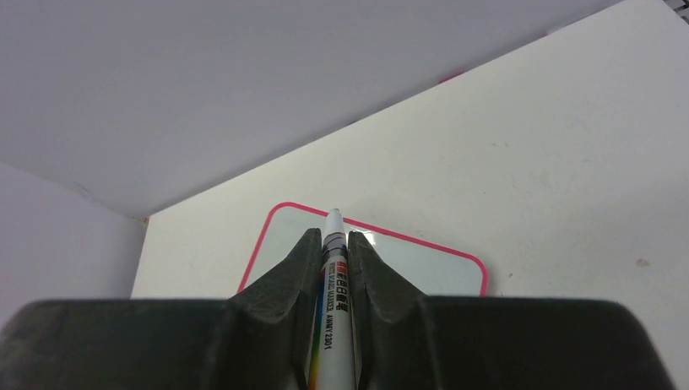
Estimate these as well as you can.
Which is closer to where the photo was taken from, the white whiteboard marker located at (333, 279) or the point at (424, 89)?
white whiteboard marker located at (333, 279)

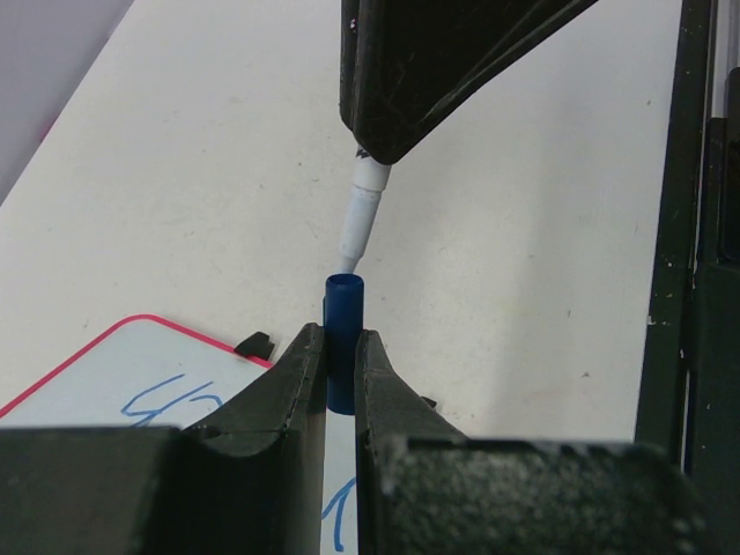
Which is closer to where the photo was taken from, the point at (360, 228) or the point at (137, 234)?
point at (360, 228)

